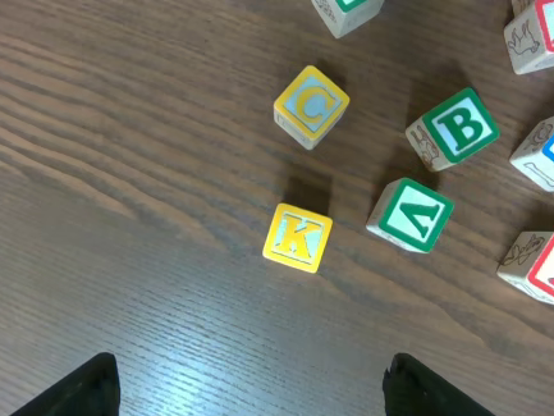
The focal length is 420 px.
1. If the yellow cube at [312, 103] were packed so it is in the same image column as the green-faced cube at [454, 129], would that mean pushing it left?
No
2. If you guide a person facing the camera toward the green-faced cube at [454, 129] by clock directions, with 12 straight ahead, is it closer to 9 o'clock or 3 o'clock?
9 o'clock
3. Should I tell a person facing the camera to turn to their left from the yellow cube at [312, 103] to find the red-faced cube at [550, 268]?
Yes
